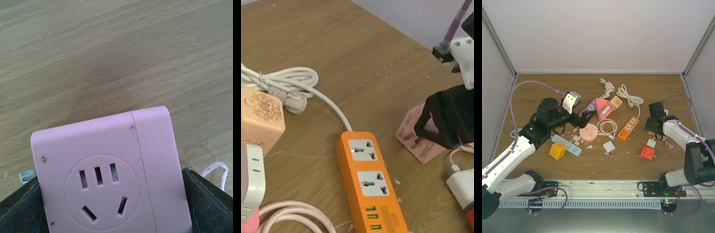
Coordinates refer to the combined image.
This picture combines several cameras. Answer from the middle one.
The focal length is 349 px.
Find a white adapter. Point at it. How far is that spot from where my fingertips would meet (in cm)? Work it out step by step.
Where the fingertips would meet: pixel (316, 222), depth ≈ 9.5 cm
White adapter: pixel (245, 182), depth ≈ 30.7 cm
Forward = object depth - fingertip depth = 30.7 - 9.5 = 21.2 cm
Right of the fingertips ≈ -6.1 cm
Down from the fingertips ≈ 4.0 cm
Straight-line distance = √(forward² + right² + down²) = √(21.2² + (-6.1)² + 4.0²) = 22.4 cm
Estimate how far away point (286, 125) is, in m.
0.49
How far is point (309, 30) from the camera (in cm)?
67.9
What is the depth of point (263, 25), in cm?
65.9
